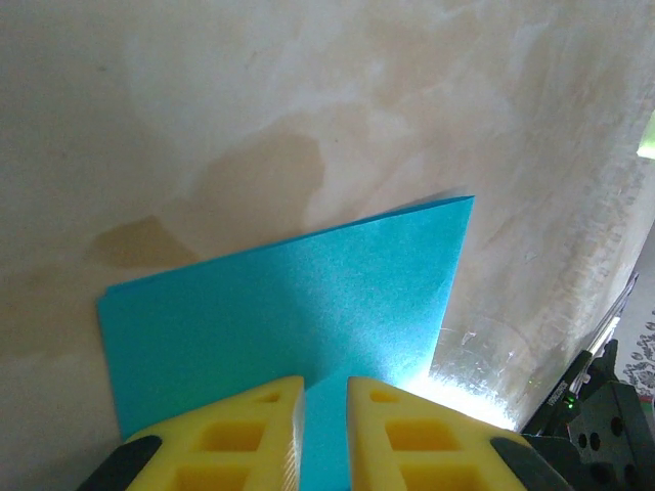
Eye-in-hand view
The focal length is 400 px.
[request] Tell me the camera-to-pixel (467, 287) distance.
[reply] 14.5 cm
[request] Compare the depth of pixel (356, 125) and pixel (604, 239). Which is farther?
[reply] pixel (604, 239)
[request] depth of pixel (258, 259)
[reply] 7.1 cm
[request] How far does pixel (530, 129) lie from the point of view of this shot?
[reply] 13.3 cm
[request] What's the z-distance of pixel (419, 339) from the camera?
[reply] 13.1 cm
